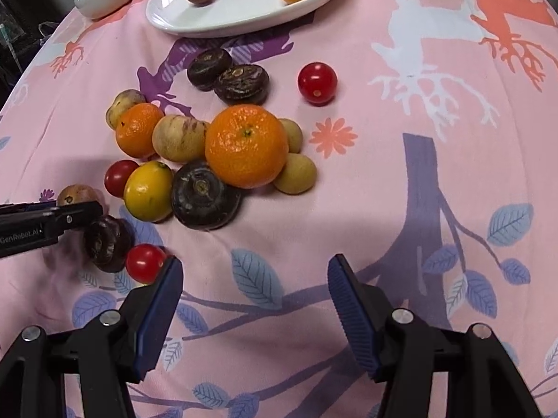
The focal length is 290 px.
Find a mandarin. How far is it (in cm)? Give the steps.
Pixel: (246, 140)
Edges: (247, 104), (247, 188)
Apparent size = 188 - 104 = 84 px
Physical size ≈ 4.5 cm
Depth = focal length * physical size / apparent size = 290 * 4.5 / 84 = 15.5 cm
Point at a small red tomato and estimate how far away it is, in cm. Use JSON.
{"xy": [144, 262], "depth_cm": 17.1}
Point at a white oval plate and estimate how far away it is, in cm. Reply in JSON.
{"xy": [246, 4], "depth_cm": 28.4}
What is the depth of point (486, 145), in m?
0.159
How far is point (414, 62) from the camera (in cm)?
20.2
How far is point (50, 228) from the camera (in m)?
0.156
